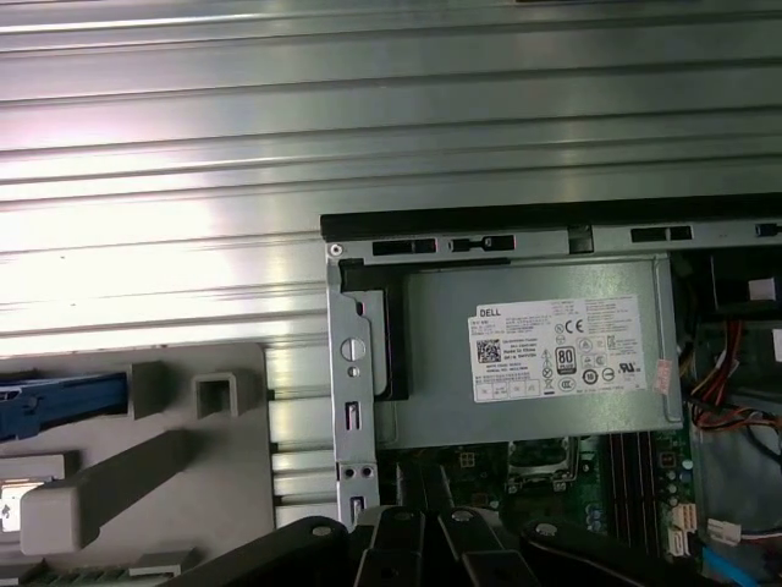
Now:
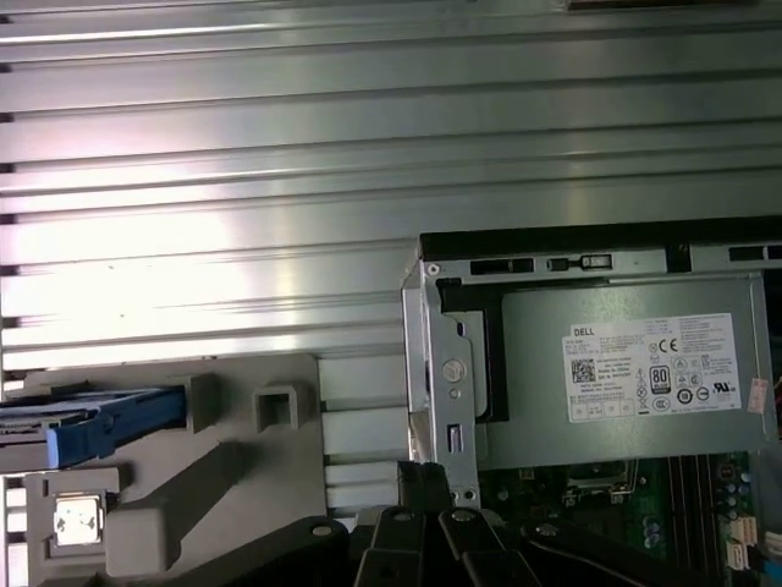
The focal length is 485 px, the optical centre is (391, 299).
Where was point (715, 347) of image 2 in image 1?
[621, 328]
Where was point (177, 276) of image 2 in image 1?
[127, 266]
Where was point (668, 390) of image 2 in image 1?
[574, 371]
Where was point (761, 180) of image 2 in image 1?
[708, 170]
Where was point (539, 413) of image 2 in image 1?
[444, 393]
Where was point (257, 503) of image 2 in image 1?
[203, 490]
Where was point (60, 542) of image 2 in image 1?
[5, 528]
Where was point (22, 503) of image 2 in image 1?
out of view
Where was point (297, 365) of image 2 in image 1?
[242, 353]
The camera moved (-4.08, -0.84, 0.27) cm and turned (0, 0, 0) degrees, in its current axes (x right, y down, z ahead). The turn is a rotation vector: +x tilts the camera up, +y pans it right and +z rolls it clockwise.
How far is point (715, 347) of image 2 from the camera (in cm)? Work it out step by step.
Same point in image 1: (621, 328)
Lens distortion: small
Without the rotation = (621, 328) rotated by (0, 0, 0) degrees = (621, 328)
Shift in x = 621 - 715 = -94 px
Pixels from centre = 621 - 391 = 230 px
Depth = (focal length * move right - pixels from centre * move ahead) / shift = (485 * (-4.08) - 230 * 0.27) / (-94) = (-1978.8 - 62.1) / (-94) = -2040.9 / (-94) = 21.7 cm
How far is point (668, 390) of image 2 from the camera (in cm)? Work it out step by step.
Same point in image 1: (574, 371)
Lens distortion: small
Without the rotation = (574, 371) rotated by (0, 0, 0) degrees = (574, 371)
Shift in x = 574 - 668 = -94 px
Pixels from centre = 574 - 391 = 183 px
Depth = (focal length * move right - pixels from centre * move ahead) / shift = (485 * (-4.08) - 183 * 0.27) / (-94) = (-1978.8 - 49.41) / (-94) = -2028.21 / (-94) = 21.6 cm
